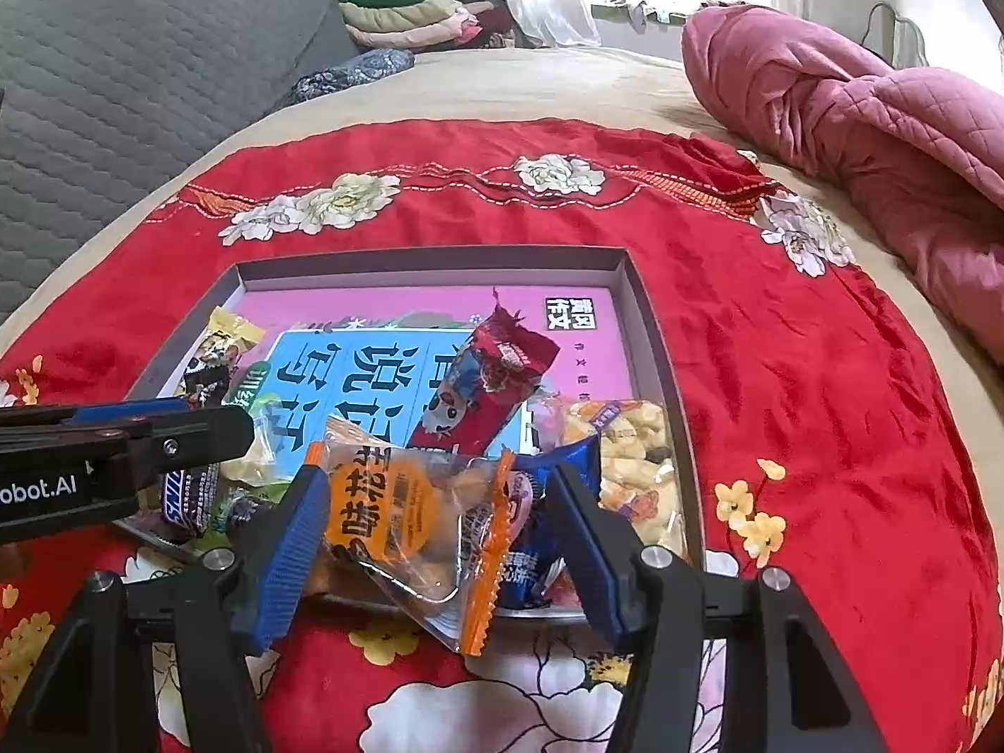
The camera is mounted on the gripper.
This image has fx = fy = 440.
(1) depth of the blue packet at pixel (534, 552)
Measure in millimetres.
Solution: 117 mm
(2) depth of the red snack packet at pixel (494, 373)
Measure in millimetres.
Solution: 145 mm
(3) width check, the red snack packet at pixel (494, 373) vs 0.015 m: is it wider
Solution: yep
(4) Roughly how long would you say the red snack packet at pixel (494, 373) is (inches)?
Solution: 2.1 in
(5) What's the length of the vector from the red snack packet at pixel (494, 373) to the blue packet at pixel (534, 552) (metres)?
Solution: 0.060 m
